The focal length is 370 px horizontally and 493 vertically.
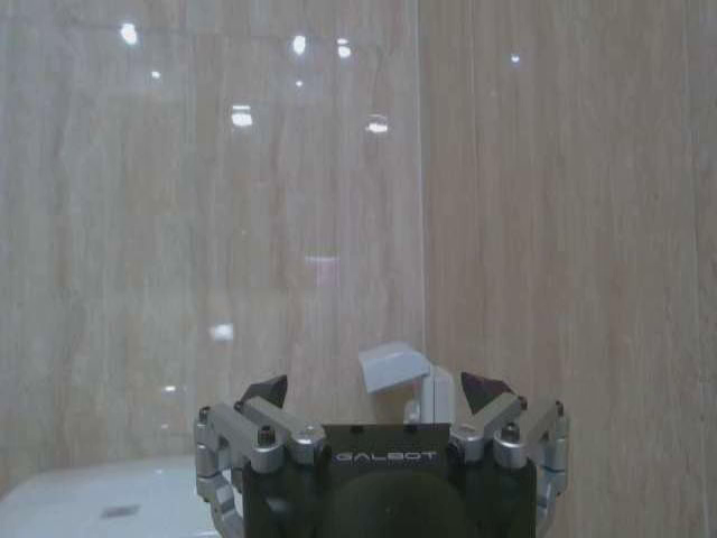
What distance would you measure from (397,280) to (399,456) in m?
0.593

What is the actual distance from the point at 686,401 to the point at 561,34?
0.258 metres

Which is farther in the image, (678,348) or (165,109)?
(165,109)

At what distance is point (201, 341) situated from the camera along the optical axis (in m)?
0.665

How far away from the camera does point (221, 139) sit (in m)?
0.697

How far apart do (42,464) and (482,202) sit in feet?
2.569

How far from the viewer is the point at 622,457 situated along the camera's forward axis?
284 mm

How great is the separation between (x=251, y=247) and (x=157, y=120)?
0.829 ft

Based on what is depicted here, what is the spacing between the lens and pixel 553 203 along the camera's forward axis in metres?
0.360

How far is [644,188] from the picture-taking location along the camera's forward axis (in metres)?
0.259

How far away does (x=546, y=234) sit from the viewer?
37.3cm

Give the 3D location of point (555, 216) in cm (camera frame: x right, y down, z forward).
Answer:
(19.1, -4.3, 35.8)

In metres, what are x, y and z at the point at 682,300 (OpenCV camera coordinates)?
(0.209, 0.013, 0.235)

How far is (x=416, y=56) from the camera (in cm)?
76.0

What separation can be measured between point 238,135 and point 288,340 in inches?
12.28

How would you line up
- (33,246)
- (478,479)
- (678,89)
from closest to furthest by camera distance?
(478,479), (678,89), (33,246)

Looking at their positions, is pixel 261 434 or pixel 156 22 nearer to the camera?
pixel 261 434

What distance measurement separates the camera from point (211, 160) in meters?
0.692

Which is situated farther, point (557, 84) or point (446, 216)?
point (446, 216)

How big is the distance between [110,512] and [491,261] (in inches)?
19.39

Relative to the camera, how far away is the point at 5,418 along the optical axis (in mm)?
607

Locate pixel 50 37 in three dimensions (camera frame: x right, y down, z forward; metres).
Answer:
(-0.574, -0.327, 0.667)

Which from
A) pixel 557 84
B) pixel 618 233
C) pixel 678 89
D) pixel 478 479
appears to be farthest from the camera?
pixel 557 84
